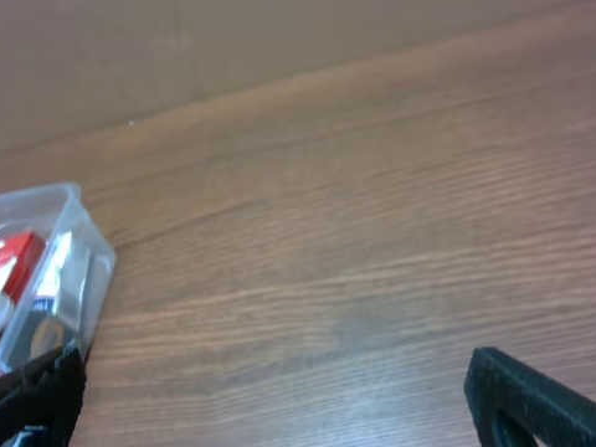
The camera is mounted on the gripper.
**Question:** Estimate the real-world distance between the point at (143, 235) and the point at (71, 155). Use mm.
**Answer:** Close to 260 mm.

**Question:** Looking at this photo, what's the depth of the point at (143, 235) (mm)?
**Answer:** I'd say 455 mm.

**Question:** Quick one: the point at (71, 155) or the point at (333, 276), which is farther out from the camera?
**Answer:** The point at (71, 155) is the farther one.

**Question:** What distance separates the point at (308, 55) from the camera (mm)?
**Answer:** Somewhere near 607 mm.

**Question:** I need the actual distance from the point at (85, 278) to the point at (555, 160), not the on-screen one. Use mm.
**Answer:** roughly 481 mm

**Question:** In this picture, how far from the camera is the point at (555, 160) (mm)?
**Answer:** Close to 412 mm.

**Question:** How far apart, point to point, are the point at (308, 55) and the point at (359, 318) (mm)?
**Answer:** My estimate is 427 mm.

